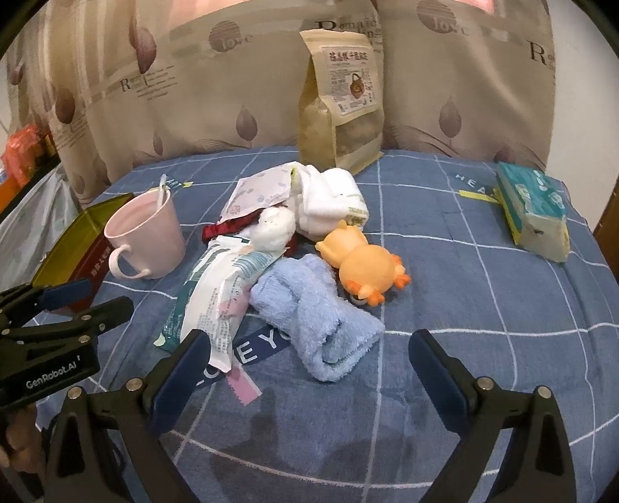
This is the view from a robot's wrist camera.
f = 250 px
How far away from the viewer does the white fluffy ball at column 274, row 227 sit?
Answer:
around 8.6 in
For this image, is the camera closer to the green-white packet at column 218, row 285 or not, when compared with the tall brown pouch at column 343, row 105? (yes/no)
Answer:
yes
Along the viewing direction, how far away is the pink mug at column 147, row 233?
Answer:
around 8.8 in
Which one is more in the foreground, the rolled blue towel at column 314, row 321 or the orange rubber toy at column 362, row 265?
Answer:
the rolled blue towel
Give me the direct distance from the green-white packet at column 218, row 285 to the rolled blue towel at column 314, row 321.
Answer:
around 3.4 in
In the actual world, the pink mug at column 147, row 233 is how far from the orange rubber toy at column 362, row 265?
Answer:
around 8.8 in
